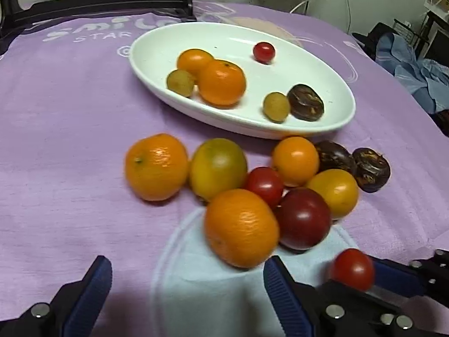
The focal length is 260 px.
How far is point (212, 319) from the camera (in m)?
0.130
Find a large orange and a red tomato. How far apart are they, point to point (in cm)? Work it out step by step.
Large orange: at (241, 226), depth ≈ 12.7 cm
Red tomato: at (352, 268), depth ≈ 12.1 cm
Gap across the image ≈ 7.2 cm
Depth gap = 12.7 - 12.1 = 0.6 cm
Distance = √(gap across the image² + depth gap²) = √(7.2² + 0.6²) = 7.2 cm
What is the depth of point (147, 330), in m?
0.123
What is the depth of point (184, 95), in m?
0.224
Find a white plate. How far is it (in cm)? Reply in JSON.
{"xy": [155, 52], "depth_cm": 27.7}
